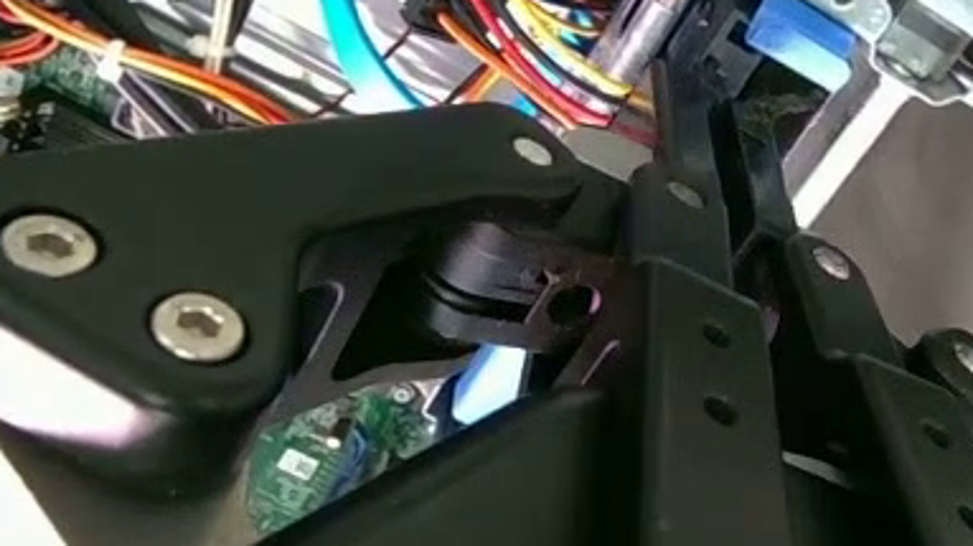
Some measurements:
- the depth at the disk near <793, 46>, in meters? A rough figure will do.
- Roughly 0.15 meters.
